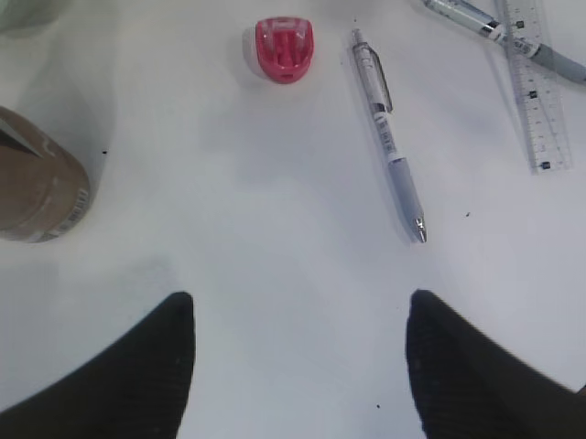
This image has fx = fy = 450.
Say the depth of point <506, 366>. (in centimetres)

From the viewpoint of this photo, point <506, 366> is 8.2 centimetres away.

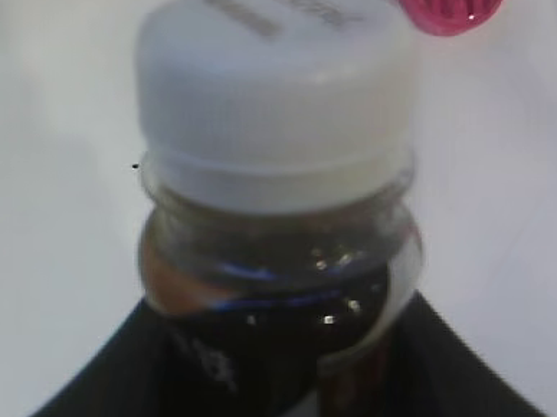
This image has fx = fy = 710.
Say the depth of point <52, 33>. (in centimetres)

From the viewpoint of this photo, point <52, 33> is 25.0 centimetres away.

